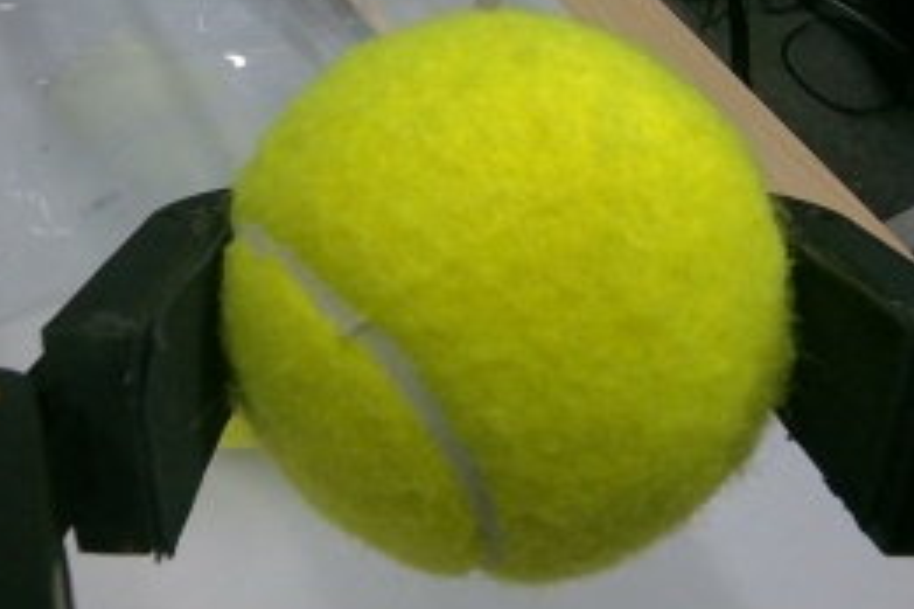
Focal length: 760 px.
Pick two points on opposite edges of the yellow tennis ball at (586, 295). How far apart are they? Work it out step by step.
Actual span ≈ 5.8 cm
Endpoints: (225, 295), (786, 295)
Span in pixels = 786 - 225 = 561 px
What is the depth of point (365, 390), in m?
0.071
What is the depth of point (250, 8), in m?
0.387
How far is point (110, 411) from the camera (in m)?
0.067
